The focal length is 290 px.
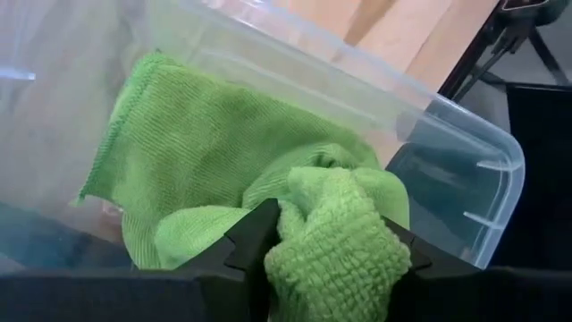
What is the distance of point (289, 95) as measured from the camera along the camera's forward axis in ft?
0.89

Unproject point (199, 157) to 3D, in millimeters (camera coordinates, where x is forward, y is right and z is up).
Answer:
(167, -51, 3)

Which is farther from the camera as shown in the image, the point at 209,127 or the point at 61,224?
the point at 61,224

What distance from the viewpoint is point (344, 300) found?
0.06 metres

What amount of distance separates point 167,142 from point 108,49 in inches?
4.56

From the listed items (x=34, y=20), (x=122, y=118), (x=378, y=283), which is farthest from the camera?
(x=34, y=20)

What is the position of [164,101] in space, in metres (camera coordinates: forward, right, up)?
(0.159, -0.069, 0.034)

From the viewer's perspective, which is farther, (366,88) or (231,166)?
(366,88)

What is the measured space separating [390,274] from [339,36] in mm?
253

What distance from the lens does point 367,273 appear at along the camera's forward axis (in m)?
0.06

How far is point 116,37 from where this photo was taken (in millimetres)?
216

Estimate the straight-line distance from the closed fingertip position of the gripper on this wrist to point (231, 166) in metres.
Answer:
0.08

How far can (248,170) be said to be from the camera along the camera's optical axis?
18.0cm

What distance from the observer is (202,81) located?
0.547ft

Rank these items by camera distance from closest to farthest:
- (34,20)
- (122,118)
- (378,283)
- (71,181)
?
1. (378,283)
2. (122,118)
3. (34,20)
4. (71,181)

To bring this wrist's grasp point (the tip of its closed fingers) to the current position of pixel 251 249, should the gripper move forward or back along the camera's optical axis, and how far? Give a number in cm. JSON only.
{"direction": "back", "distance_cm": 4.3}

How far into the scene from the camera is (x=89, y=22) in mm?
209

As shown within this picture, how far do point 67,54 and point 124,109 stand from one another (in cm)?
10.4

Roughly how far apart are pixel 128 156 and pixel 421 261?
15.6 cm

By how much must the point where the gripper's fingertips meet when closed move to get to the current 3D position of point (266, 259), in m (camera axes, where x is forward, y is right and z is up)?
(-0.039, -0.015, -0.004)

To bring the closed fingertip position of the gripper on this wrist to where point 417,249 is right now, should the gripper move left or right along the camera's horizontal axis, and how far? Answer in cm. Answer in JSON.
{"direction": "right", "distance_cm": 2.0}

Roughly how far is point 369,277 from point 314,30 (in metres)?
0.25

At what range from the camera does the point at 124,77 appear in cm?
22.5

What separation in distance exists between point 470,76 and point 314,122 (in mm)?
257

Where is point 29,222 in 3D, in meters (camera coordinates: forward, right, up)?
(0.224, -0.203, -0.046)

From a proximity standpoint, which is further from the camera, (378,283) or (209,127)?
(209,127)

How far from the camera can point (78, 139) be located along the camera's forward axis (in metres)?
0.23
